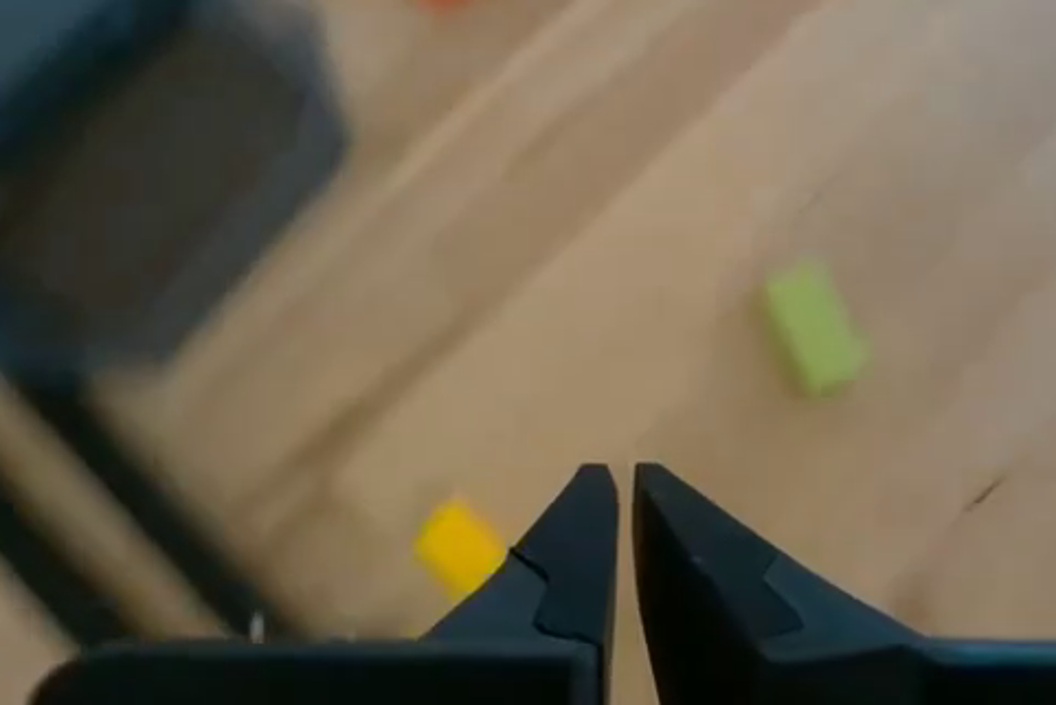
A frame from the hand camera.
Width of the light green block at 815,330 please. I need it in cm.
3.7cm
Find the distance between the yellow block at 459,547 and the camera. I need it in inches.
13.4in
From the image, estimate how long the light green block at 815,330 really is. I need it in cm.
6.3cm
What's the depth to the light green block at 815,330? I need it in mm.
354mm
